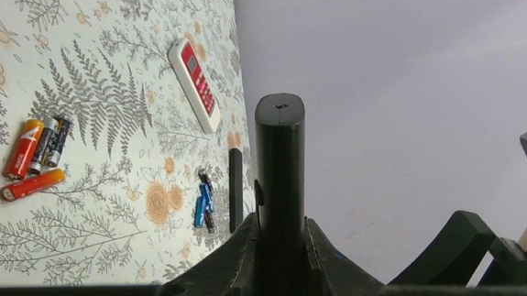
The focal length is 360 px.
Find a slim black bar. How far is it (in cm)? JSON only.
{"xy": [279, 115], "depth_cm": 9.1}
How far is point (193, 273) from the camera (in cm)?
8.7
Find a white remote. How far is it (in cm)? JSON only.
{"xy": [186, 66], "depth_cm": 46.6}
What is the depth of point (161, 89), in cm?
43.0
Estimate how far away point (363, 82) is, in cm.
77.0
